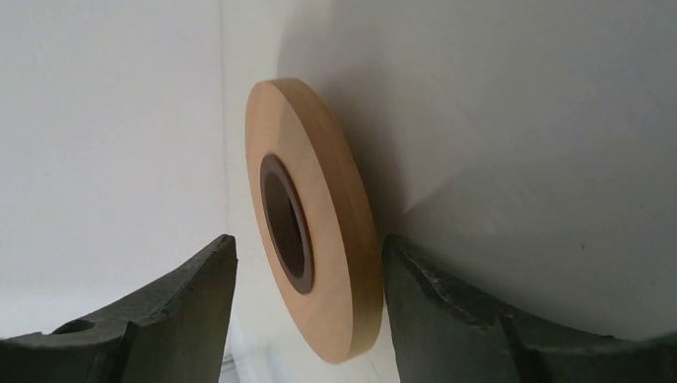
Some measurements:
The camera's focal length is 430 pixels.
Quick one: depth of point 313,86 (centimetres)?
about 17.8 centimeters
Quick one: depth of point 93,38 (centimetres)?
about 28.6 centimeters
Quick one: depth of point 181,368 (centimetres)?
about 8.4 centimeters
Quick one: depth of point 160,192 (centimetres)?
about 44.7 centimeters
